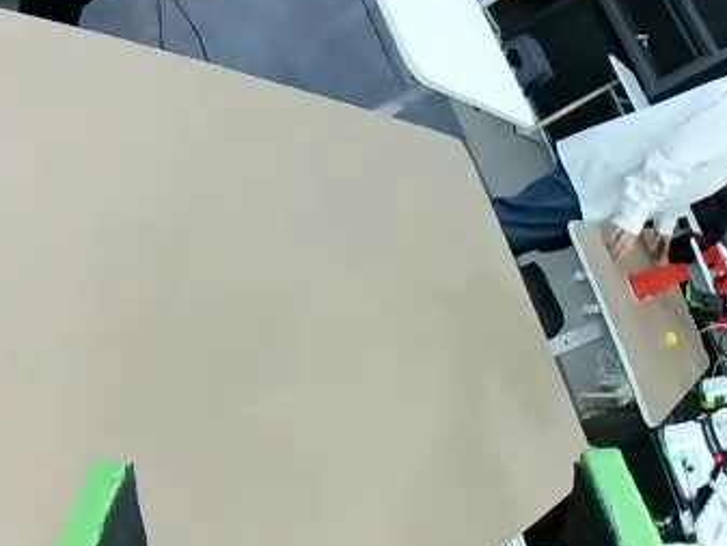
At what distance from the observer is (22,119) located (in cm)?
55.9

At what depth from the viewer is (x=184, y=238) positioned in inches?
25.84

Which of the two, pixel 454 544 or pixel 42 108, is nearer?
pixel 42 108

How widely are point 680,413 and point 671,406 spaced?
0.856ft

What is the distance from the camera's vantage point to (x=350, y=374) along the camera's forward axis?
762 mm

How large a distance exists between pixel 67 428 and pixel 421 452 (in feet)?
1.366

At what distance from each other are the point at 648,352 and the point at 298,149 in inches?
60.72

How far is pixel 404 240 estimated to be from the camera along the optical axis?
97.3 cm

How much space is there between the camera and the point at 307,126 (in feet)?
2.960

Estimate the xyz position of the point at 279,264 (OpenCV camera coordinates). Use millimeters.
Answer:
(-81, -8, 747)

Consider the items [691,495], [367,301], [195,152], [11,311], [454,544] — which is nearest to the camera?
[11,311]

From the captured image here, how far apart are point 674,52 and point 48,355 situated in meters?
4.160

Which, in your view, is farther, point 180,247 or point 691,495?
point 691,495

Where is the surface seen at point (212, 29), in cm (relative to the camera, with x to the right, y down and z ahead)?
(-48.9, -78.8, 242.4)

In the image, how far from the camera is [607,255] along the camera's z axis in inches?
84.70

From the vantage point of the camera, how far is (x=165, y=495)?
0.525m

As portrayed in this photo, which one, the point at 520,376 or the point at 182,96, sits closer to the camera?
the point at 182,96

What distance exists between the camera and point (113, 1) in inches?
82.18

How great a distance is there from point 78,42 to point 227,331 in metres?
0.289

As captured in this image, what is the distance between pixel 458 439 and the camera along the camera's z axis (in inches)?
34.33

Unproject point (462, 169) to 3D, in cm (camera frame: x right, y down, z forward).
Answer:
(16.1, -16.8, 125.8)

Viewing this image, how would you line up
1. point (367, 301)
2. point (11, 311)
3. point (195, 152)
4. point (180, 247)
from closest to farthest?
point (11, 311)
point (180, 247)
point (195, 152)
point (367, 301)

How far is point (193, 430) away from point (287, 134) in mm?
398
